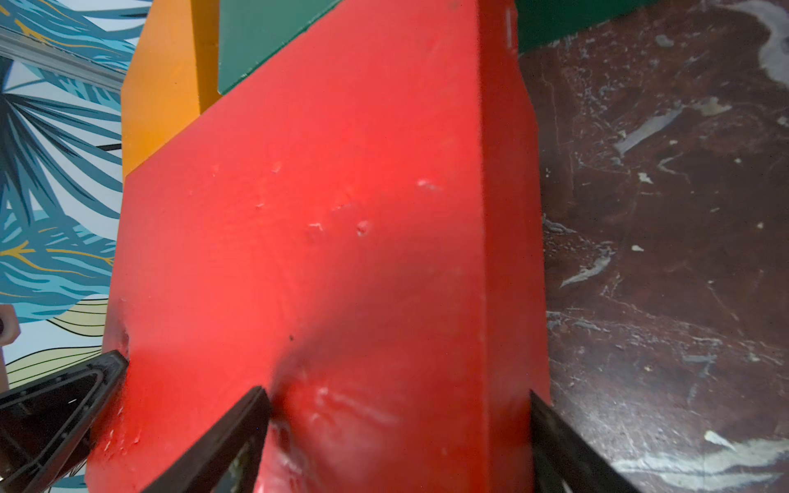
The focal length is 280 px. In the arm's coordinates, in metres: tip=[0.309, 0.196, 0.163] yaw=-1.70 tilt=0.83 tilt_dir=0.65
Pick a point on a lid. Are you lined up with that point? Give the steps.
Lid: pixel (319, 213)
Going straight down, the gripper lands at: (389, 400)
Error right in the picture ≈ -0.011 m
Error up in the picture ≈ 0.059 m
Picture right, in the arm's axes = (cos(yaw), sin(yaw)) = (cos(-1.70), sin(-1.70)) = (-0.129, -0.992)
Picture up, in the arm's axes = (-sin(yaw), cos(yaw)) = (0.992, -0.129)
Move = error right × picture right + error up × picture up = -0.011 × (-0.129, -0.992) + 0.059 × (0.992, -0.129) = (0.060, 0.003) m
New position = tip + move = (0.309, 0.196) + (0.060, 0.003) = (0.369, 0.199) m
Distance to move = √(0.060² + 0.003²) = 0.060 m
Lined up (within 0.02 m)? 0.060 ≥ 0.02, so no
